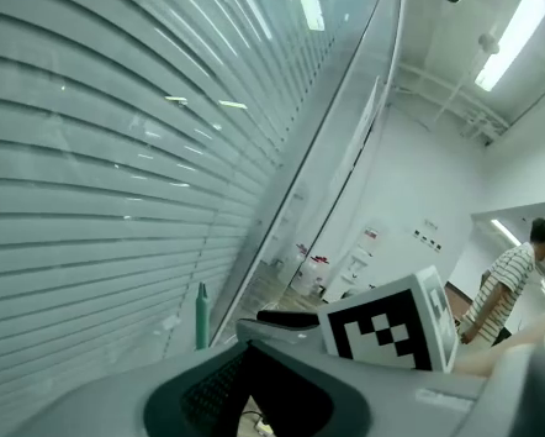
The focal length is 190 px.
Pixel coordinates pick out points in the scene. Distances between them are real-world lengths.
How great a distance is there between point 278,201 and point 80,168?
35.3 cm

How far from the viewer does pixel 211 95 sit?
0.172m

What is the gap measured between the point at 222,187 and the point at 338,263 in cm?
268.6

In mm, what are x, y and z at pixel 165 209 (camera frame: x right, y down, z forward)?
(-115, -13, 184)

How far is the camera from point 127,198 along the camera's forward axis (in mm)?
136

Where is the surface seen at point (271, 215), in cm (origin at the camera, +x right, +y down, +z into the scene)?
(-0.1, -0.7, 41.6)

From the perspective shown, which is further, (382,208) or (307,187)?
(382,208)

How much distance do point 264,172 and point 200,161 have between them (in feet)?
0.557

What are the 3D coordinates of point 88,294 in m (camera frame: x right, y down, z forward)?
(-0.181, 0.069, 0.120)

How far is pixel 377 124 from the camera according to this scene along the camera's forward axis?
264.2cm

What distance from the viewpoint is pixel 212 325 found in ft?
1.454

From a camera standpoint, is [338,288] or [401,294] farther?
[338,288]

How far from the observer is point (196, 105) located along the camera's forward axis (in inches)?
6.40

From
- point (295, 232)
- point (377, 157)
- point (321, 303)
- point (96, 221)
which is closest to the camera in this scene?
point (96, 221)

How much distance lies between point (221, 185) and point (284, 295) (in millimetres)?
2001

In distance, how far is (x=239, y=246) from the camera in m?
0.418

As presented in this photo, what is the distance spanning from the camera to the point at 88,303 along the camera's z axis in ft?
0.396

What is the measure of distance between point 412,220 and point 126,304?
3.150 metres

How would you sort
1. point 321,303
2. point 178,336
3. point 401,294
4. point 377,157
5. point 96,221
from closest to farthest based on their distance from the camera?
point 401,294 → point 96,221 → point 178,336 → point 321,303 → point 377,157

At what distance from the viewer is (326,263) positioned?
255.1 cm

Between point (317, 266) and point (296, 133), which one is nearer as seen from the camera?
point (296, 133)

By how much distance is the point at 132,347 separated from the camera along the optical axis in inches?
7.95

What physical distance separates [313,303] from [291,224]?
191.6 cm
